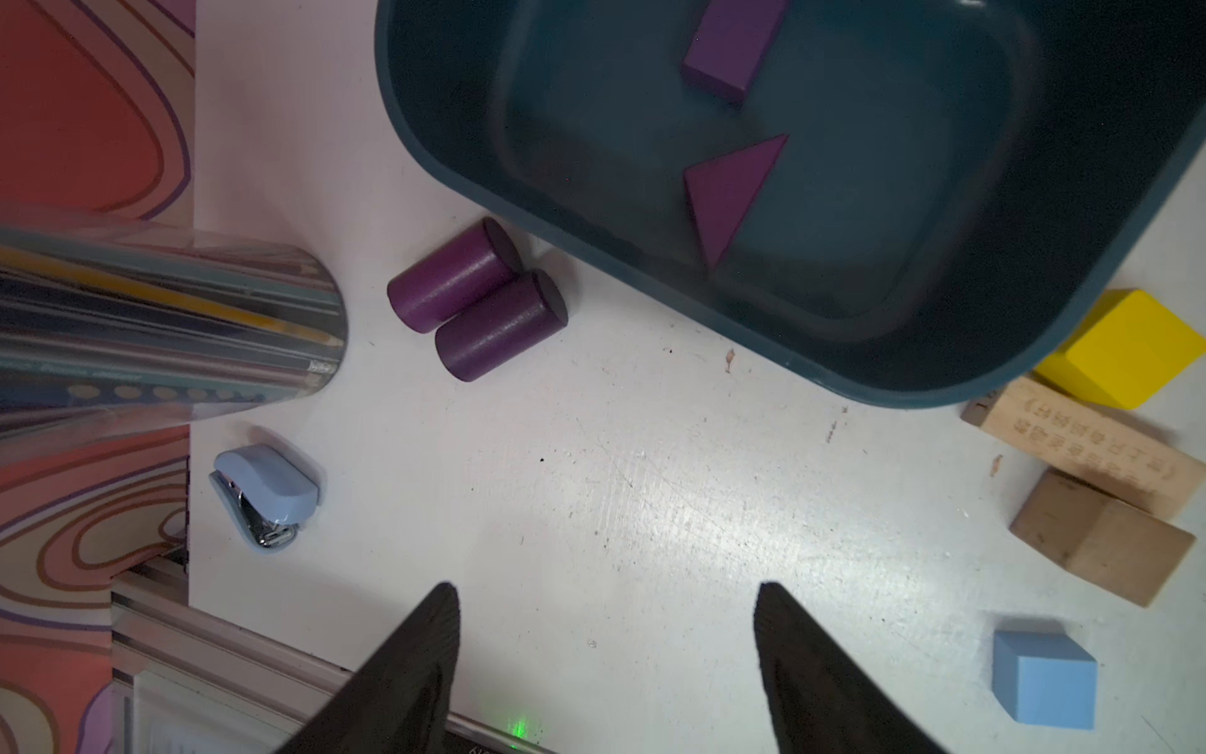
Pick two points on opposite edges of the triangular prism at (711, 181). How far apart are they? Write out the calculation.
Actual span ≈ 2.8 cm
Edges: (687, 168), (752, 204)
Apparent span = sqrt((752 - 687)^2 + (204 - 168)^2) = 74 px
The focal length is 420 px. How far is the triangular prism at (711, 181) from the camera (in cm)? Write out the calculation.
Distance = focal length * actual span / apparent span = 420 * 2.8 / 74 = 15.9 cm
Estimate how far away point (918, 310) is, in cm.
17.8
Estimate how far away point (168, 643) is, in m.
0.303
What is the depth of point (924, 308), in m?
0.175
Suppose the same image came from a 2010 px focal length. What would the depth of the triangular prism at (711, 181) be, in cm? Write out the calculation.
Distance = focal length * actual span / apparent span = 2010 * 2.8 / 74 = 76.1 cm
